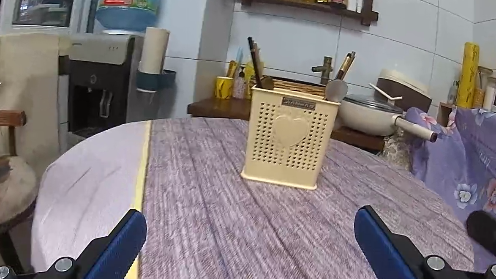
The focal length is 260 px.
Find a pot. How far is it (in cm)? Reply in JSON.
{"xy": [368, 116], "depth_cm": 89.0}
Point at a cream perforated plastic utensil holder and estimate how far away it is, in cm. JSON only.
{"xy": [290, 127], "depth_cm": 40.5}
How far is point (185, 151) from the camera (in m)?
0.512
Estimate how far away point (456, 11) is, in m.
1.055
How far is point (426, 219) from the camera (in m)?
0.357
